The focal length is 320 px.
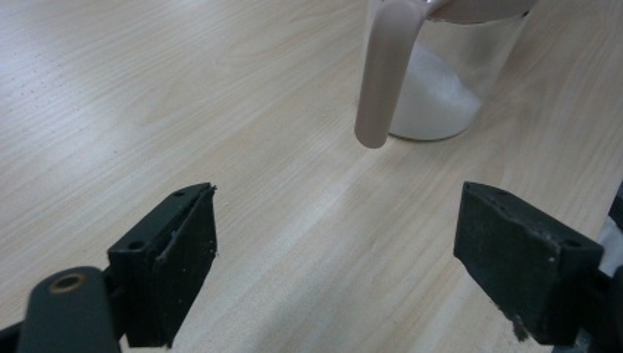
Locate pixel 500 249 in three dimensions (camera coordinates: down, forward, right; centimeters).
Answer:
(1.8, 7.7, 4.6)

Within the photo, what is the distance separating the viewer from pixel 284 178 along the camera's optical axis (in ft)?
0.60

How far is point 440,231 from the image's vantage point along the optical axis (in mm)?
162

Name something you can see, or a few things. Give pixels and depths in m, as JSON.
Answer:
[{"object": "jar", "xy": [447, 81], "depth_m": 0.168}]

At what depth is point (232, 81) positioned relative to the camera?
23.7cm

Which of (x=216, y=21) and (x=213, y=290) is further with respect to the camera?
(x=216, y=21)

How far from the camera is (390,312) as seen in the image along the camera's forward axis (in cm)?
13.9

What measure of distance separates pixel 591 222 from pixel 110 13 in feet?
1.32

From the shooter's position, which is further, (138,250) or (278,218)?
(278,218)

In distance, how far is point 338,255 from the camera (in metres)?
0.16

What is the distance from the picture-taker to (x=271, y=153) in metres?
0.20

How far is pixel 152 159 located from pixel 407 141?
6.19 inches

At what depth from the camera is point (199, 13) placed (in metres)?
0.30

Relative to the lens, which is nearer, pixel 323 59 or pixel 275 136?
pixel 275 136

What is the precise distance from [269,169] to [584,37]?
0.29 m

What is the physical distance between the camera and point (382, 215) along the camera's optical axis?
168 mm

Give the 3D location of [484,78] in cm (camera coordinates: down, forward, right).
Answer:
(-5.4, 17.4, 9.5)

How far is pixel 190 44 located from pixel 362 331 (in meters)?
0.25
